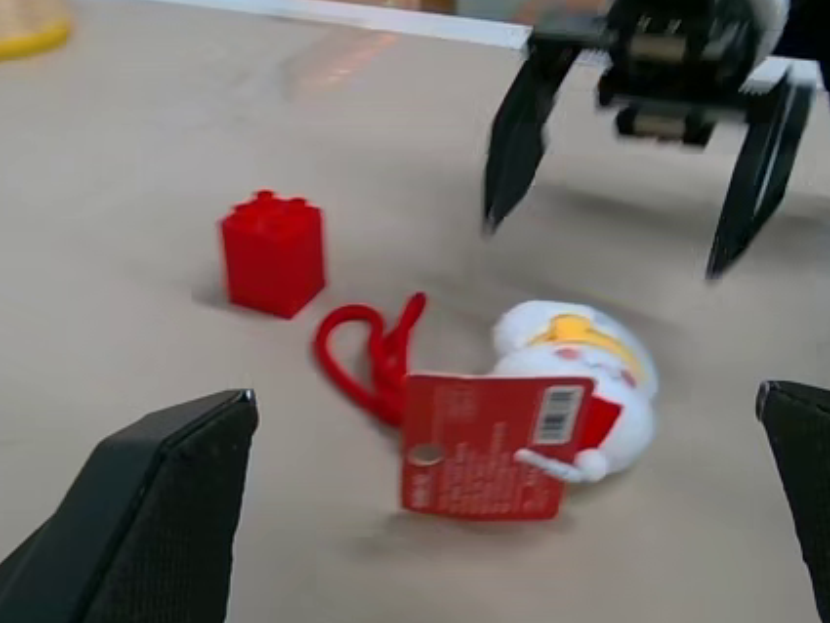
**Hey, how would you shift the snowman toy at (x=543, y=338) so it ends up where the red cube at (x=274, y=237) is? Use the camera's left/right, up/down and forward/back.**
left by 9.6 cm, up by 4.0 cm, forward by 4.2 cm

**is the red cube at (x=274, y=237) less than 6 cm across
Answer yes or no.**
yes

